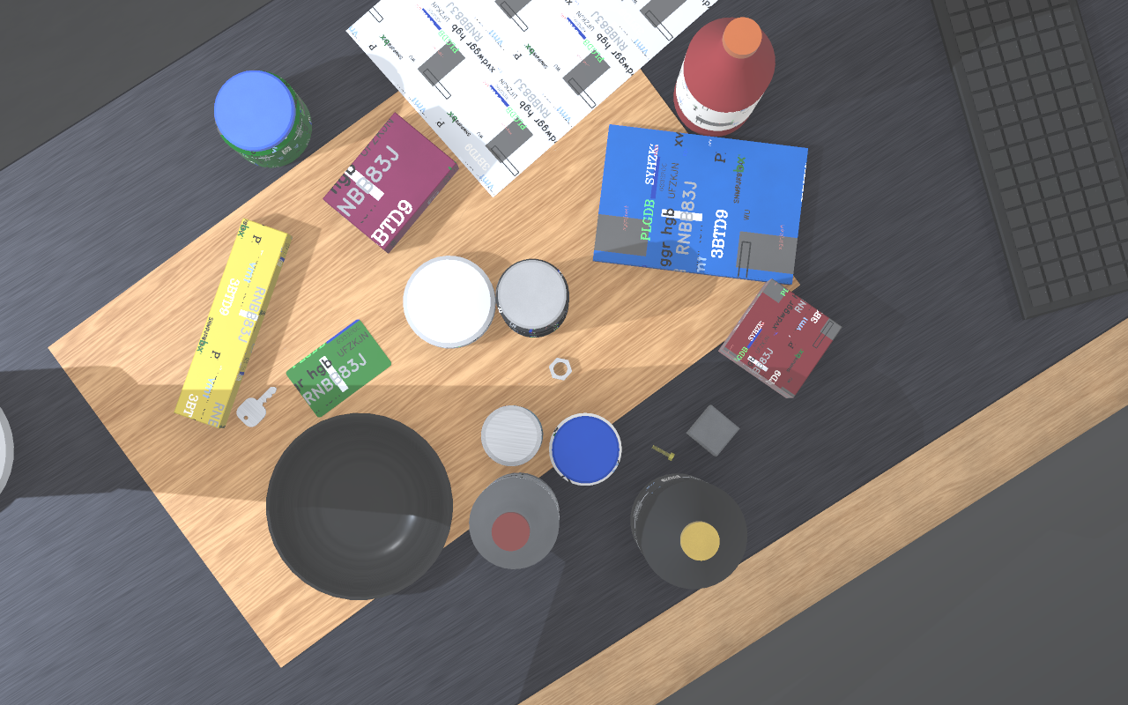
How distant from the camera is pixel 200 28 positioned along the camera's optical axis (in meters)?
2.416

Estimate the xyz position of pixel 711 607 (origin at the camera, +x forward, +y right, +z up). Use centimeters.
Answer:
(264.5, 19.6, -33.8)

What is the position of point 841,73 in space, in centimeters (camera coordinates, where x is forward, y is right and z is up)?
(188.0, 26.1, 26.3)

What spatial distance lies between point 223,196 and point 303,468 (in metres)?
0.267

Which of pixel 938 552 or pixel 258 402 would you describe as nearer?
pixel 258 402

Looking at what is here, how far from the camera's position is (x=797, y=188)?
6.105 feet

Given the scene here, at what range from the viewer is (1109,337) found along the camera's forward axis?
8.719ft

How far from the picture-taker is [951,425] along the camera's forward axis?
6.134 feet

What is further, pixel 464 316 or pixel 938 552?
pixel 938 552

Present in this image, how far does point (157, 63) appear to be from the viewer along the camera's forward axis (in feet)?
8.032

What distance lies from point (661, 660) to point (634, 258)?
0.930 m

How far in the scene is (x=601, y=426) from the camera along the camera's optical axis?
1.755m

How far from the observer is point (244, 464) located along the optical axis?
1.866 meters

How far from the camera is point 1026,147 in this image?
186.1 centimetres

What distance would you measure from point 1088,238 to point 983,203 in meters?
0.102

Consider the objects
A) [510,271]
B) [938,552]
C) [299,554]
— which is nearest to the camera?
[510,271]

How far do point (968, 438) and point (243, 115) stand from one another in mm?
1251

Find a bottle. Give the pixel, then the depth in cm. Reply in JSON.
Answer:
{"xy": [515, 521], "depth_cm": 156.4}
